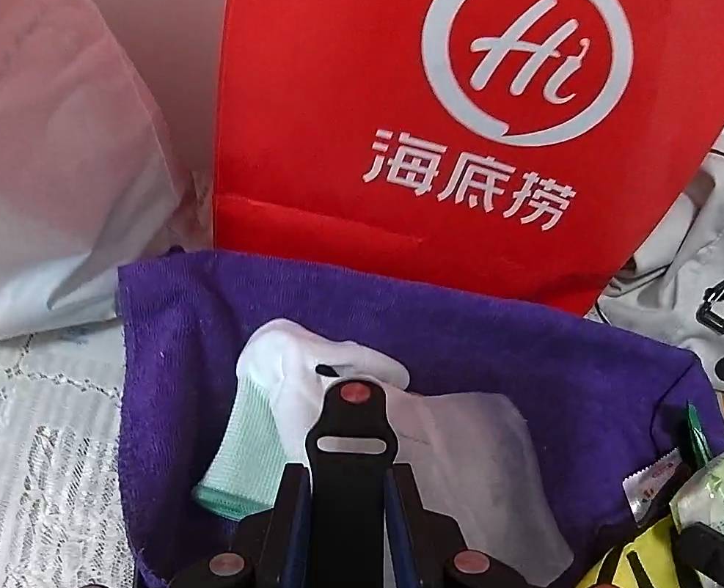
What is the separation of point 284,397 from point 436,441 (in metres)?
0.061

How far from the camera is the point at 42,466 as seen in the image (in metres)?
0.142

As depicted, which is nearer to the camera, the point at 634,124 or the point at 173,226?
the point at 634,124

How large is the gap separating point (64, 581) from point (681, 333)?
37.7 centimetres

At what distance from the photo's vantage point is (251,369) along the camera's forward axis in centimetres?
17.7

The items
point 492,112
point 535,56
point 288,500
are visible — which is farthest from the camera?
point 492,112

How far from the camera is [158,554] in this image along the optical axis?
0.109 meters

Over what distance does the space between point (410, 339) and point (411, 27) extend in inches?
5.56

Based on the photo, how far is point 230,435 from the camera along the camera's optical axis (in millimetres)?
161

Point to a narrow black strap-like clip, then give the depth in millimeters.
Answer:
(350, 492), 113 millimeters

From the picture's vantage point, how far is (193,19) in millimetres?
215

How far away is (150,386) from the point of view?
14.9 centimetres

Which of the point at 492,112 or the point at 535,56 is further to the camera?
the point at 492,112

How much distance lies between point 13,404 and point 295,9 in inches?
7.90

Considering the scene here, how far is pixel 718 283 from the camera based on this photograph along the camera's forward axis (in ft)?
0.790

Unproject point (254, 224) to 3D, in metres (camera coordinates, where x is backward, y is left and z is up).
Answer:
(-0.214, 0.052, 0.035)

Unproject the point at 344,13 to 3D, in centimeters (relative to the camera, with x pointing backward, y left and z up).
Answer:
(-14.0, 0.5, 10.2)

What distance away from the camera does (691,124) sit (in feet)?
0.523
